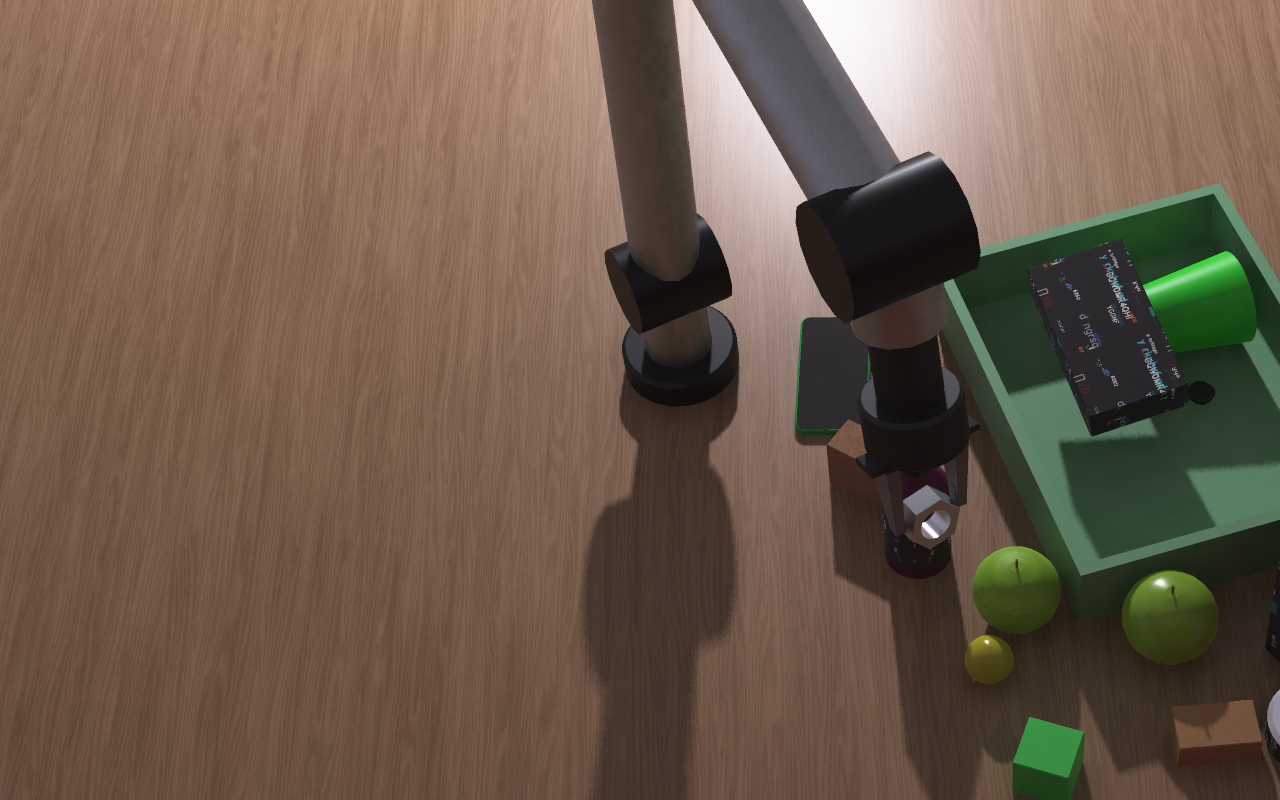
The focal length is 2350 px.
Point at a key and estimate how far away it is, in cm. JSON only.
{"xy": [1200, 392], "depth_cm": 226.1}
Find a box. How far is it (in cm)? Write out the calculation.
Position in the image: (1107, 337)
Endpoints: (1058, 357), (1156, 316)
Size in the image = sqrt((1156 - 1058)^2 + (357 - 316)^2) = 106 px
Real size: about 9.9 cm
Depth = focal length * real size / size in the image = 2350 * 9.9 / 106 = 219.5 cm
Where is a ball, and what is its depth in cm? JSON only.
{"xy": [989, 659], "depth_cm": 205.9}
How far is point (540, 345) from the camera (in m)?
2.407
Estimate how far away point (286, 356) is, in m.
2.438
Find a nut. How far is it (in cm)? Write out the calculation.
Position in the image: (938, 521)
Endpoints: (904, 533), (952, 501)
Size in the image = sqrt((952 - 904)^2 + (533 - 501)^2) = 58 px
Real size: about 4.3 cm
Depth = focal length * real size / size in the image = 2350 * 4.3 / 58 = 174.2 cm
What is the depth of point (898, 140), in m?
2.534
